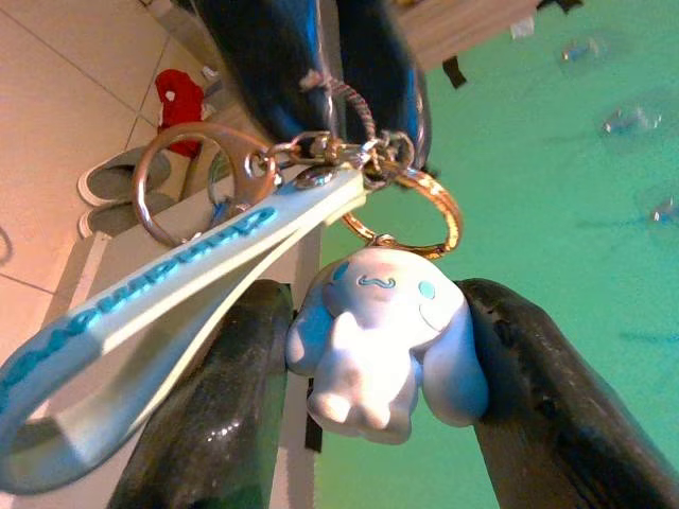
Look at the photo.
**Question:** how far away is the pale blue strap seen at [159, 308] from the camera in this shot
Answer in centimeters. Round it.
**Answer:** Somewhere near 6 centimeters.

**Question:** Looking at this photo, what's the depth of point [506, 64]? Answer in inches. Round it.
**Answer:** It's roughly 19 inches from the lens.

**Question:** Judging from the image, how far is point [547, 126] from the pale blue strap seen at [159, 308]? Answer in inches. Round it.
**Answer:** Straight line: 17 inches.

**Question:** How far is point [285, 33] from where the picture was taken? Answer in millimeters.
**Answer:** It's about 84 millimeters away.

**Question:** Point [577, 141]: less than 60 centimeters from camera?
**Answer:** Yes

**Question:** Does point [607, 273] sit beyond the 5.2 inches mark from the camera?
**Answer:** Yes

